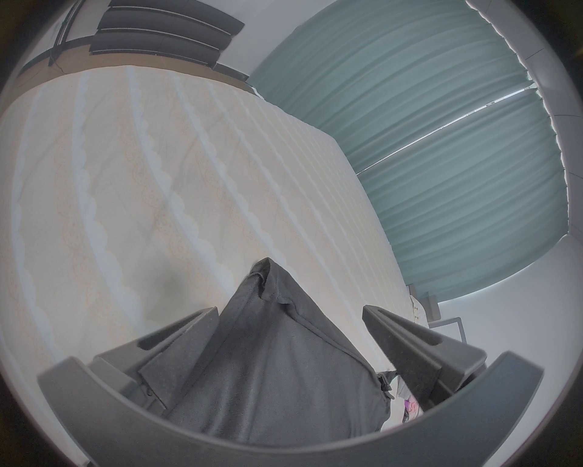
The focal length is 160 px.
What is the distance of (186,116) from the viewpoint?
163mm

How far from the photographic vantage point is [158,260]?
0.334ft

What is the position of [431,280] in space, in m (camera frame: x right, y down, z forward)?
(1.532, 0.516, 1.320)

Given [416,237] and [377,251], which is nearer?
[377,251]

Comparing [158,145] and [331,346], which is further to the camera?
[331,346]

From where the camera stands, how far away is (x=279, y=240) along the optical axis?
8.51 inches

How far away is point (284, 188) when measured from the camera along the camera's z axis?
27.5cm

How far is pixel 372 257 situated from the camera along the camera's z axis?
54.6 cm

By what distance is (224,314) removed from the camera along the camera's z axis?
0.12m

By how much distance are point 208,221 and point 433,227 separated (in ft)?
5.59

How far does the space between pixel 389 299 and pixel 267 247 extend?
626 millimetres

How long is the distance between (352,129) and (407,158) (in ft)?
1.75

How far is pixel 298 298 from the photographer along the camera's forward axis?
0.610 ft

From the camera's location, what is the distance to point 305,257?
0.24m

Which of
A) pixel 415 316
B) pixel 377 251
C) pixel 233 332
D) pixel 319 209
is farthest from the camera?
pixel 415 316

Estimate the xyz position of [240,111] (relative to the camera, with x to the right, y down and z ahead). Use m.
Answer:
(-0.106, -0.255, 0.268)

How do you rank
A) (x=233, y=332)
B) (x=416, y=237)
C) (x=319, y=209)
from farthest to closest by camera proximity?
(x=416, y=237) > (x=319, y=209) > (x=233, y=332)

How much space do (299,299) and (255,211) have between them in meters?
0.12

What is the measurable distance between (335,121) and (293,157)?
1.27m

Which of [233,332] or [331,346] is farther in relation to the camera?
[331,346]

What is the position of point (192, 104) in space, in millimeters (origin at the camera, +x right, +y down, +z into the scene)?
(-155, -201, 175)

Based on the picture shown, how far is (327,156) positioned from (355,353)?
26.56 inches

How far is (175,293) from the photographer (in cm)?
10.4
